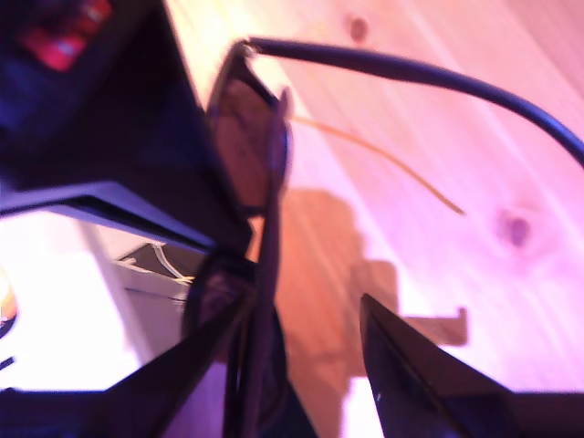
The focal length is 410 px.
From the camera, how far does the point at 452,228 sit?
234 millimetres

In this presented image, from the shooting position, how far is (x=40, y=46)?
7.0 centimetres

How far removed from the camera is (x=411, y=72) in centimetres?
25.4

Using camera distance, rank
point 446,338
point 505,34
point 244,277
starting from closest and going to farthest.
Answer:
point 244,277, point 446,338, point 505,34

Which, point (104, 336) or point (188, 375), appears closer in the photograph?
point (188, 375)

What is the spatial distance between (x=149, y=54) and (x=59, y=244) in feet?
0.615

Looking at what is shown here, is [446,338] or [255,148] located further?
[446,338]

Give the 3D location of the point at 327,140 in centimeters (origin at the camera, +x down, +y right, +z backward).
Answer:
(-4.9, 1.8, -25.2)

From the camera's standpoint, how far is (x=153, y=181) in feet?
0.342

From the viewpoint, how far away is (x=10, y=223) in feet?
0.819

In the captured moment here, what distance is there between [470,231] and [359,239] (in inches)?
2.44

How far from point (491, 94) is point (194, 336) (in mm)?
226

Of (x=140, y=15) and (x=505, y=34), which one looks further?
(x=505, y=34)

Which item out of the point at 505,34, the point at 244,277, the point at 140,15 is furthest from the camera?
the point at 505,34

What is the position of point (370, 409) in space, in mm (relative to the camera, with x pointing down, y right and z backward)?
(100, 38, -221)

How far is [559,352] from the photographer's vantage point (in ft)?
0.709

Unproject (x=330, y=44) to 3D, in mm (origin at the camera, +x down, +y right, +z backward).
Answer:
(-113, 21, -265)

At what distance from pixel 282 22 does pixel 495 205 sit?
0.176 m

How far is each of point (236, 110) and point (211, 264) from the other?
0.055 m

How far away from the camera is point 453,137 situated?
0.799 feet

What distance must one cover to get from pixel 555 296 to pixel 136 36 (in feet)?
0.755

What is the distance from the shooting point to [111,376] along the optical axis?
227 millimetres

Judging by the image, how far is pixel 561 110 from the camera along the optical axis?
0.784ft
